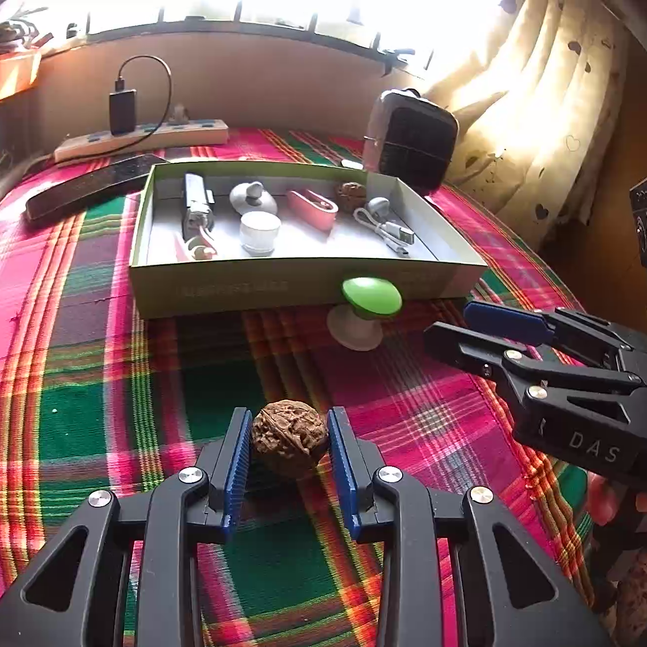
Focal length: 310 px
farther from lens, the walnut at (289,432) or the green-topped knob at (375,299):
the green-topped knob
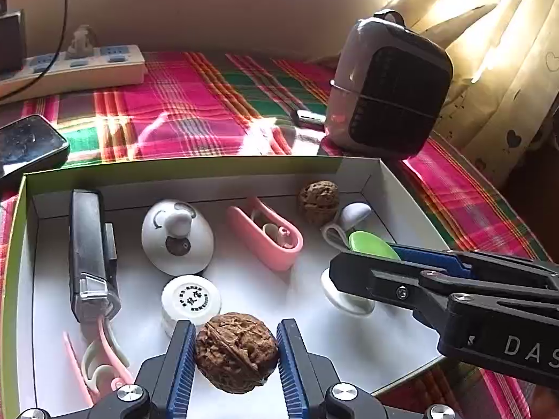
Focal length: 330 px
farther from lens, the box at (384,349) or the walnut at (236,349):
the box
